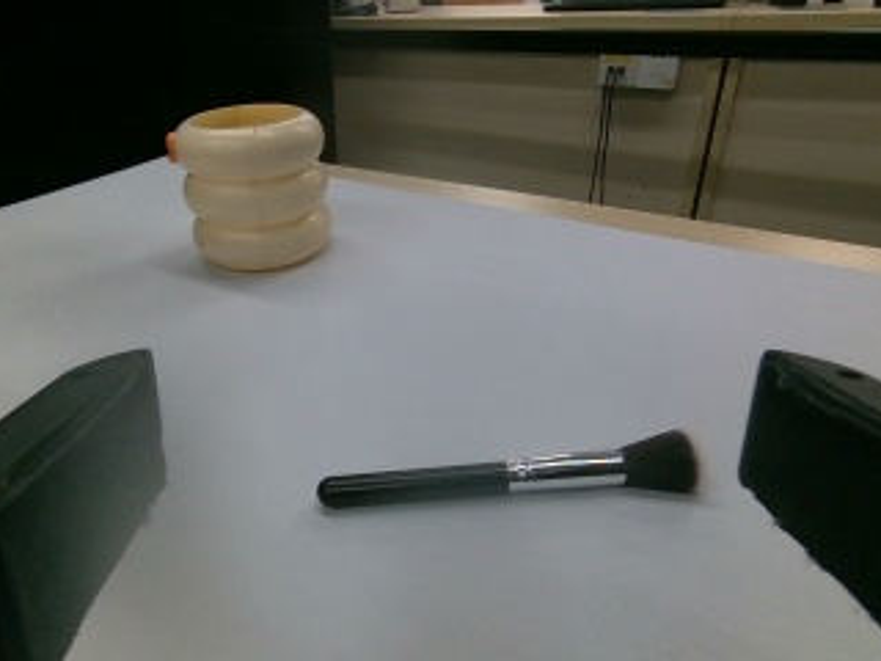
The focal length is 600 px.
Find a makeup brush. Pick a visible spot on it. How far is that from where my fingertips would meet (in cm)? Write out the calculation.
Where the fingertips would meet: at (443, 364), depth ≈ 11.2 cm
Makeup brush: at (507, 472), depth ≈ 23.4 cm
Forward = object depth − fingertip depth = 23.4 − 11.2 = 12.2 cm
Right of the fingertips ≈ 3.5 cm
Down from the fingertips ≈ 4.9 cm
Total distance = √(forward² + right² + down²) = √(12.2² + 3.5² + 4.9²) = 13.6 cm
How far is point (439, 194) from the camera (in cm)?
61.1
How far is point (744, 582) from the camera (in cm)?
19.9
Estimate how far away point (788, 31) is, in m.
0.911
